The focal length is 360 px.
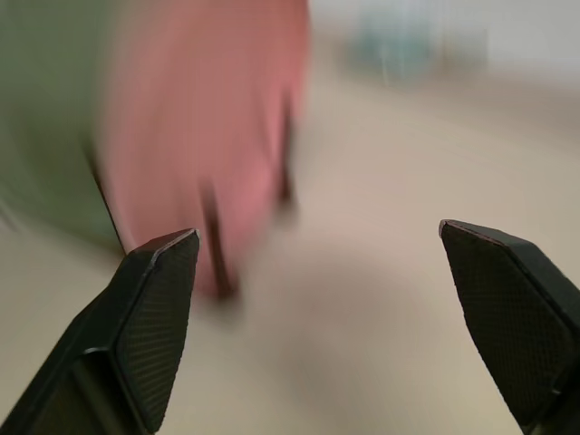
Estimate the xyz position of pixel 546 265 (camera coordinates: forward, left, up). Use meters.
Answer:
(0.068, -0.051, -0.009)

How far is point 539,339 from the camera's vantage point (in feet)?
0.206

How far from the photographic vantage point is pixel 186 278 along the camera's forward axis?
0.292ft

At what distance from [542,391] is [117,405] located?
0.075m

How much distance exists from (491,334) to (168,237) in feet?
0.261

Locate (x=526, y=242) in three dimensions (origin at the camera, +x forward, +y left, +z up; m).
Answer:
(0.074, -0.051, -0.005)

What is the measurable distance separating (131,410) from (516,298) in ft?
0.242

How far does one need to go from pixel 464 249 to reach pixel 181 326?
0.235ft

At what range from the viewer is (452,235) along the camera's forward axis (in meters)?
0.096

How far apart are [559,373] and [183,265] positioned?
0.254ft

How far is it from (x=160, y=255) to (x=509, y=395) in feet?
0.252

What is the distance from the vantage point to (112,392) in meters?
0.060

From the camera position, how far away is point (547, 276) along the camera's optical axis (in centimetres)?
6.5

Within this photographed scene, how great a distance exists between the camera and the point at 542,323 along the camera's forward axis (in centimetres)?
6.2

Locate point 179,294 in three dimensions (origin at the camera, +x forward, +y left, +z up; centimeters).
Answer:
(8.4, 2.5, -1.8)

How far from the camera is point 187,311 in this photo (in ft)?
0.293

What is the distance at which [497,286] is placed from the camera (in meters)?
0.074

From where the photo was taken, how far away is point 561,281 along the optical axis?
6.4cm
